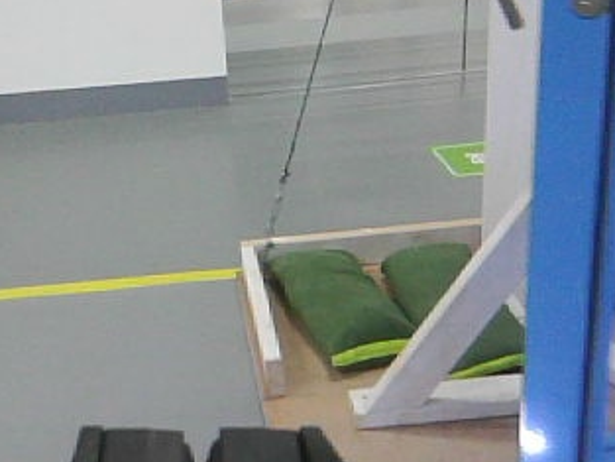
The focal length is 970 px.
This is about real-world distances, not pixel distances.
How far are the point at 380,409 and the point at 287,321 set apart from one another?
414 millimetres

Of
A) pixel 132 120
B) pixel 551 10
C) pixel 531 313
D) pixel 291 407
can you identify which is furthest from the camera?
pixel 132 120

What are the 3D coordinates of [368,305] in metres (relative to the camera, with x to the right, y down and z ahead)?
(0.117, 0.146, 1.920)

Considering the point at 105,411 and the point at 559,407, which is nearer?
the point at 559,407

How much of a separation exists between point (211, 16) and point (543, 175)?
10.014ft

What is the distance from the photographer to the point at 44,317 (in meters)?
2.149

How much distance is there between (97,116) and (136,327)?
170.6cm

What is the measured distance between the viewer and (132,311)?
2.164 metres

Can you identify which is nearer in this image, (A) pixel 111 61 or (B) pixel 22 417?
(B) pixel 22 417

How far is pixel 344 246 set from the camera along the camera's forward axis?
2.265 meters

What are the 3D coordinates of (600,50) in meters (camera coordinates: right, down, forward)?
(0.169, -0.106, 0.596)

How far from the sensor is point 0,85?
11.636 feet

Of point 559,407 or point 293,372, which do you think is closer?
point 559,407

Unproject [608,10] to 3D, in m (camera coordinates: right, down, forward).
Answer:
(0.171, -0.127, 0.588)

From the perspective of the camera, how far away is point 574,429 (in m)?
0.714

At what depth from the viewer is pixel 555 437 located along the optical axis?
0.724 metres

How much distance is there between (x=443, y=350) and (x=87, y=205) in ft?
4.737

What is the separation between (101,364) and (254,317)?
1.092ft

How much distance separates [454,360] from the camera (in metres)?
1.669

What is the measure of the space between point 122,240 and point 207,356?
0.670 m

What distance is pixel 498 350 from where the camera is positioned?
1.826m

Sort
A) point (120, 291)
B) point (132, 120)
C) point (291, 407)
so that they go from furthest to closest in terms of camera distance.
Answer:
point (132, 120) → point (120, 291) → point (291, 407)

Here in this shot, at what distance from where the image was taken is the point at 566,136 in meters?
0.626
